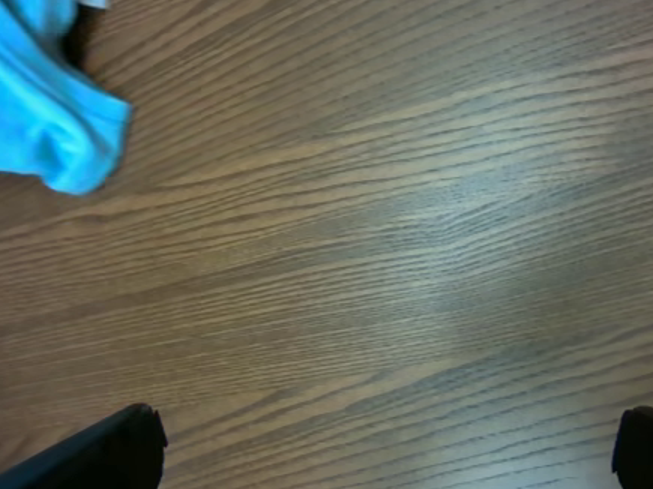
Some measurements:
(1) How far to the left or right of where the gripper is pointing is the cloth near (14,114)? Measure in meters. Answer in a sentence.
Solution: For the fingers to line up with the cloth near (14,114), the hand should shift 0.258 meters to the left.
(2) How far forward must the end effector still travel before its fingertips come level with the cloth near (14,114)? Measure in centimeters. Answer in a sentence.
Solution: Moving straight along its axis, the tool tip reaches the level of the cloth near (14,114) after 26.5 centimeters.
